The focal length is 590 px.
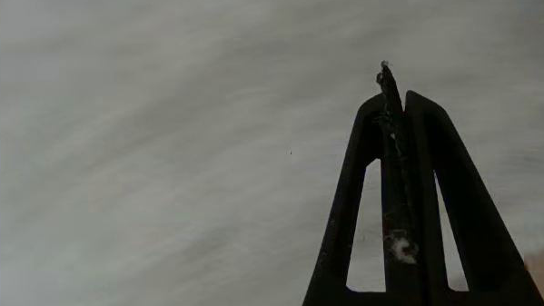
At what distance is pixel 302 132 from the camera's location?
326 millimetres

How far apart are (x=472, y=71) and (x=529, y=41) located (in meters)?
0.031

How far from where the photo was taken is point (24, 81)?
0.343 meters

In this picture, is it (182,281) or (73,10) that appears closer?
(73,10)

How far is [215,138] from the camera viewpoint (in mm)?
341

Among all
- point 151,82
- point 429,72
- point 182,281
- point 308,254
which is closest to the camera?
point 429,72

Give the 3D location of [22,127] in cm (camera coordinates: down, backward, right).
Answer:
(-1.5, -36.7, -14.4)

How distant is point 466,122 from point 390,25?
0.069 m

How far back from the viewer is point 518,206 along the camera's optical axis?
329 mm

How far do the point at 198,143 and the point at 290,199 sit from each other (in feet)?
0.209

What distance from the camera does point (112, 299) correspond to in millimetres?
470

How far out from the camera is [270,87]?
0.312 meters

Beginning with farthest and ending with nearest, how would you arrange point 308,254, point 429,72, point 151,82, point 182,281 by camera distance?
point 182,281
point 308,254
point 151,82
point 429,72

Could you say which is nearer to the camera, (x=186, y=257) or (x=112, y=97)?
(x=112, y=97)

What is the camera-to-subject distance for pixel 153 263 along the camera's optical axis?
1.408 ft

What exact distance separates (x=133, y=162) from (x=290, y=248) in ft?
0.365

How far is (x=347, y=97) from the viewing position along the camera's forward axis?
306 millimetres

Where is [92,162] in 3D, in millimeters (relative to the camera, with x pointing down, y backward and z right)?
(5, -374, -106)

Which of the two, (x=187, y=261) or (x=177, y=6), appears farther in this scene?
(x=187, y=261)

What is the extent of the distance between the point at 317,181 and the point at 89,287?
0.218 metres

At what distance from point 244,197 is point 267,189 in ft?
0.054

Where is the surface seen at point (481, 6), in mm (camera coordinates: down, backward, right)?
(-67, -260, 96)

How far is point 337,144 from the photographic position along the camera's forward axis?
0.326m
